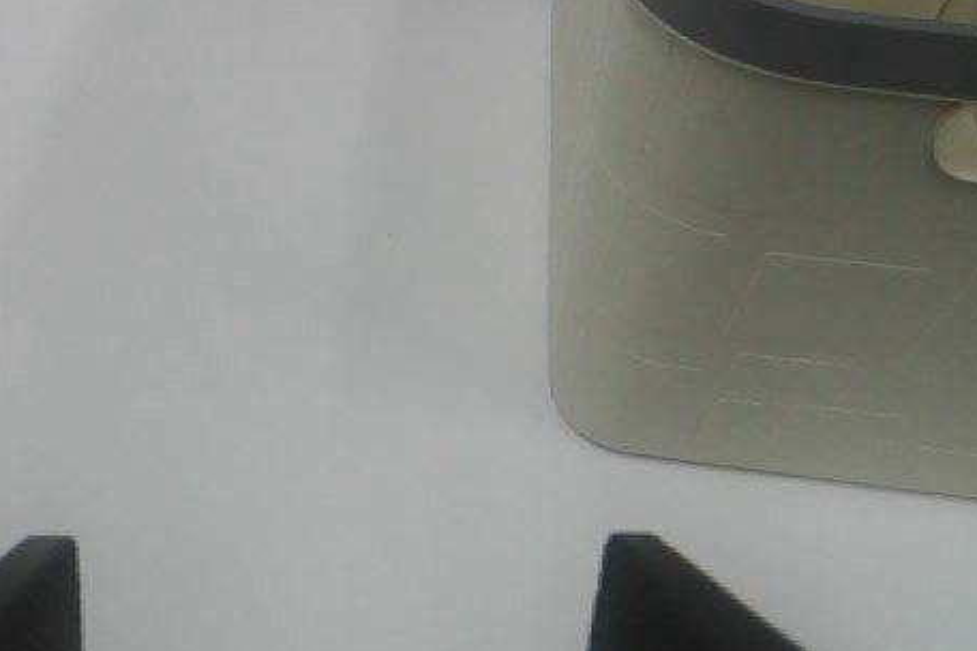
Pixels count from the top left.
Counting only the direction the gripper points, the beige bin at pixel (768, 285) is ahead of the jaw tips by 0.218 metres.
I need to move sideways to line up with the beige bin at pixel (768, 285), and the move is 0.140 metres right.
